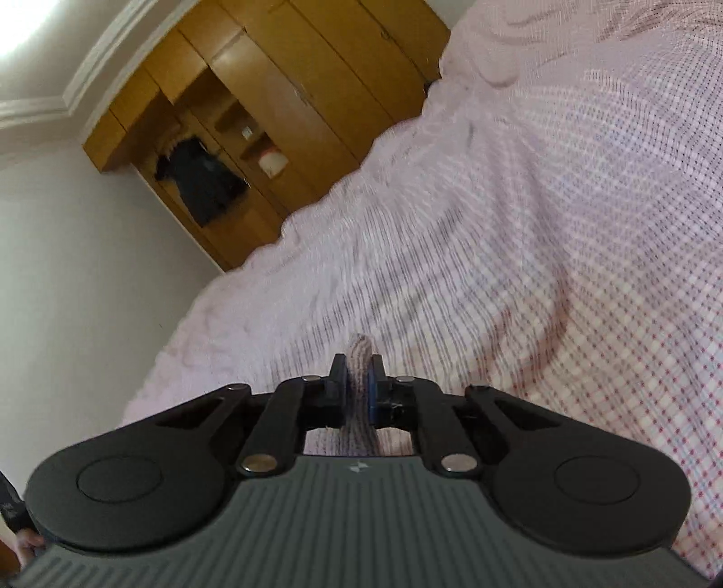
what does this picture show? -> a tilted view of a room with a rumpled pink and white checked cloth, a wooden cupboard with something dark hanging on it, and a black gripper in front.
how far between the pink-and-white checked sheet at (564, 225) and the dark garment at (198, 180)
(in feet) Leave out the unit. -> 12.4
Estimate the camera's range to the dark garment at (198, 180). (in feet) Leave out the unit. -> 10.8
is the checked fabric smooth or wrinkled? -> wrinkled
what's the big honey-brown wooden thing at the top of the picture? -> a wooden cupboard
